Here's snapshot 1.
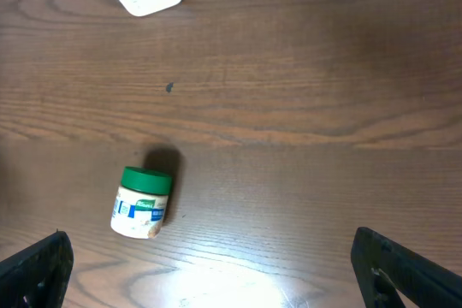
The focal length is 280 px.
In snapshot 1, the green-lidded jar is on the left.
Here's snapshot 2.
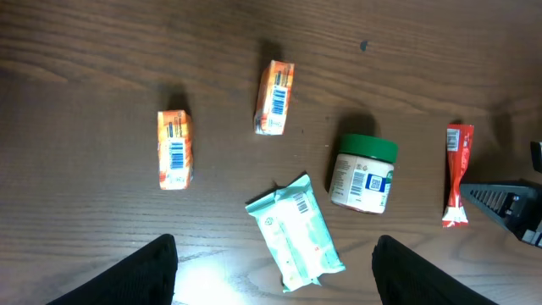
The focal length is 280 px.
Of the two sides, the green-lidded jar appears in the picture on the right.
